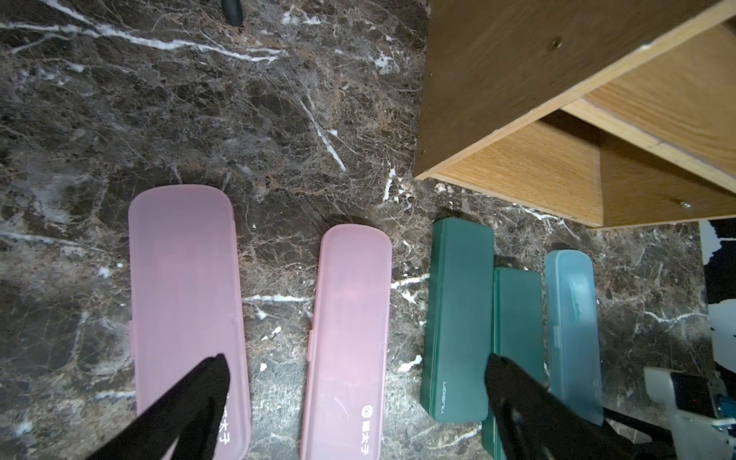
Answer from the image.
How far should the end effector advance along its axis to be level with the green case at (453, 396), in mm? 95
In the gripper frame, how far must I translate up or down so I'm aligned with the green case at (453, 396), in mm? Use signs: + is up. -175
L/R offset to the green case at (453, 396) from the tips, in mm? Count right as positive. 93
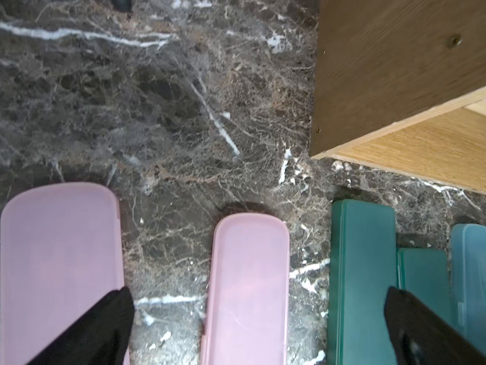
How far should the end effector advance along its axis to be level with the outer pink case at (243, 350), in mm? 61
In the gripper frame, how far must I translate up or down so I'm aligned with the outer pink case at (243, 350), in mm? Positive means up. -147
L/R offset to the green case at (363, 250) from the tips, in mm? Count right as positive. 105
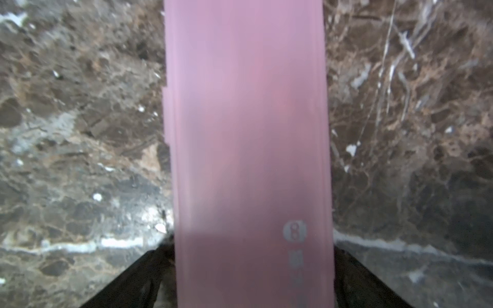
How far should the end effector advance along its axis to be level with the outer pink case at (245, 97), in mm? 36
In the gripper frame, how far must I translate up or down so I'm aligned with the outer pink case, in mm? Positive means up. 73
